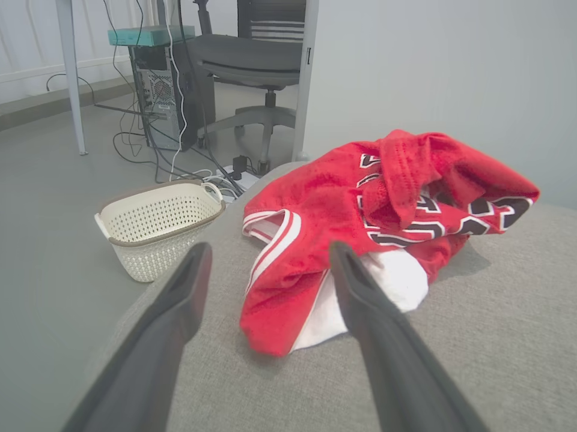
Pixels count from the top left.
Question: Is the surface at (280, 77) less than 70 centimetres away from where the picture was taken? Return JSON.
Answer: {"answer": false}

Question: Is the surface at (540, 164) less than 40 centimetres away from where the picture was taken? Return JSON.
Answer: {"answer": false}

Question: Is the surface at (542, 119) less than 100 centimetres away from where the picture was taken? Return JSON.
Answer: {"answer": true}

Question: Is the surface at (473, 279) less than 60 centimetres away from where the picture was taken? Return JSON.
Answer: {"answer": true}

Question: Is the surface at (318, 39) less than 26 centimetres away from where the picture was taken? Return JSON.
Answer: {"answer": false}

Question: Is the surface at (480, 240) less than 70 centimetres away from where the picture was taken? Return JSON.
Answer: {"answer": true}

